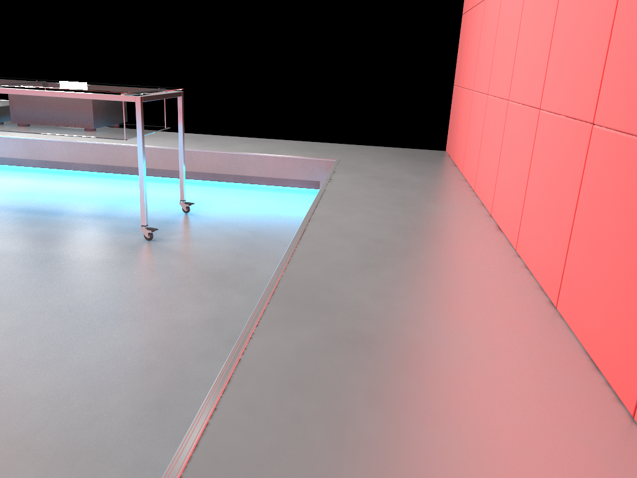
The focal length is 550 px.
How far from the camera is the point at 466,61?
11.9 feet

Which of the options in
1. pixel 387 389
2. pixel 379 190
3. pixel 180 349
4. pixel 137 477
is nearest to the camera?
pixel 387 389

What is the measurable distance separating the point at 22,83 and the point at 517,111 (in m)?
2.27

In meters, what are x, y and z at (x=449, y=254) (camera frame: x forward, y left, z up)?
(1.91, -0.45, -0.06)

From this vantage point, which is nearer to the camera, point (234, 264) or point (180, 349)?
point (180, 349)

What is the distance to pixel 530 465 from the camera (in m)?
0.91

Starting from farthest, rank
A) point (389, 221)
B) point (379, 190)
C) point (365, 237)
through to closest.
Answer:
point (379, 190), point (389, 221), point (365, 237)

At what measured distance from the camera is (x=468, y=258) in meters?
1.89

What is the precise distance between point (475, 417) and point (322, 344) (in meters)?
0.38

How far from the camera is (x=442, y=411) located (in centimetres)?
103

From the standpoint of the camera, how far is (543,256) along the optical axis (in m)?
1.67

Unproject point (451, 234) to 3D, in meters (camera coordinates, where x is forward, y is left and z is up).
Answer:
(2.16, -0.52, 0.02)

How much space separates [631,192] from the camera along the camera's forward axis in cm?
113

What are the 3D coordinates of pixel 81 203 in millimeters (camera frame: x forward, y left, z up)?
(3239, 1390, 206)

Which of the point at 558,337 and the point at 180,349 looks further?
the point at 180,349

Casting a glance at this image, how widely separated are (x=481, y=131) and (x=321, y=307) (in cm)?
182

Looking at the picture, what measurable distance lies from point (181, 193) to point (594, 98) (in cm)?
229

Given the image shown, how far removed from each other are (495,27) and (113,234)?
7.07 ft

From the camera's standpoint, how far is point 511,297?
158 centimetres

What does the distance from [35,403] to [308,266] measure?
0.83 meters

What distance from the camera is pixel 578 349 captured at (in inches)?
51.1

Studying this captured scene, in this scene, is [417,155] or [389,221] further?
[417,155]

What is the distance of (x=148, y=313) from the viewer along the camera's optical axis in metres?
1.92
